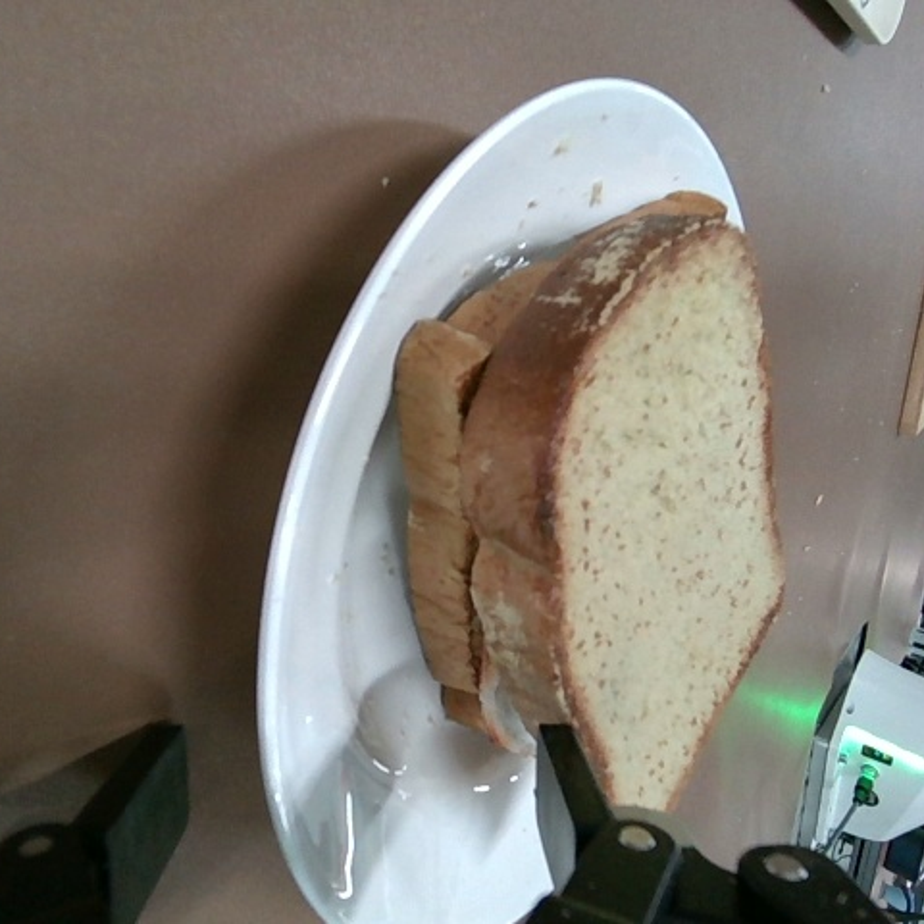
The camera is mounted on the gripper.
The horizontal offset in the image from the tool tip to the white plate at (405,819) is one centimetre right.
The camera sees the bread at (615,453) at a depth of fourteen centimetres.
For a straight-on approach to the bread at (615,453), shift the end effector five centimetres right and seven centimetres up.
